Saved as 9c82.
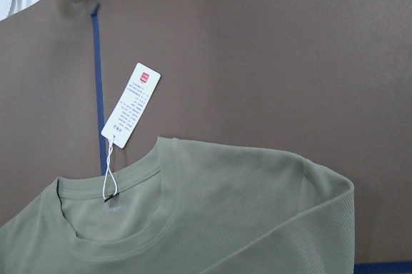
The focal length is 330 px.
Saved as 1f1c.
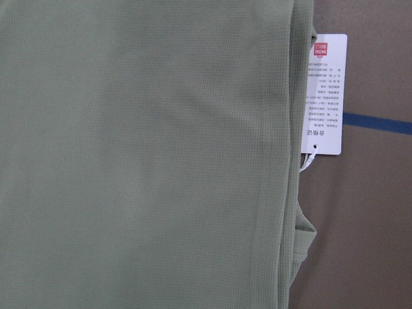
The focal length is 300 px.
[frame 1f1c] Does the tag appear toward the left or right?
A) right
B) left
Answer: A
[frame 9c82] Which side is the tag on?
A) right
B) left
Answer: B
